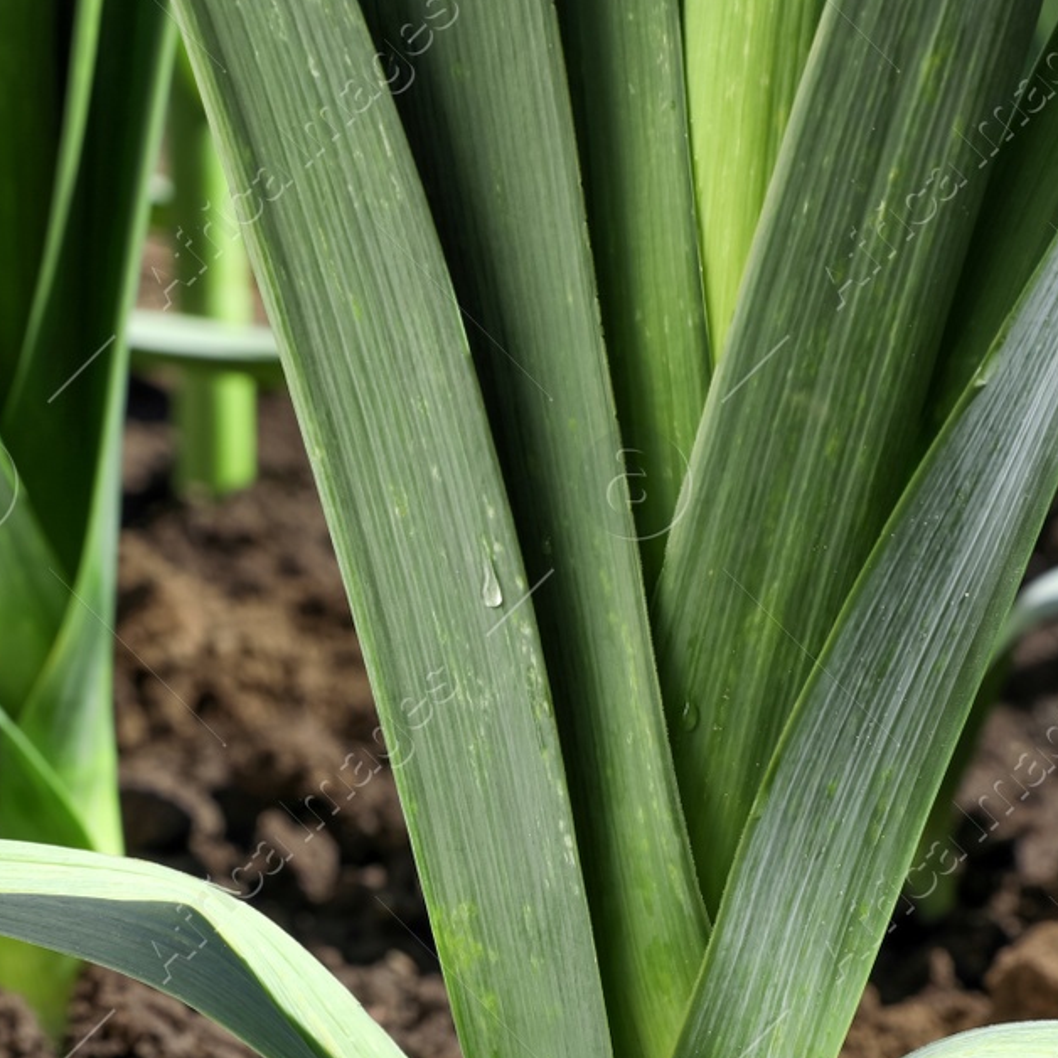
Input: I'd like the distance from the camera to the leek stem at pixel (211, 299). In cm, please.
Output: 104.7 cm
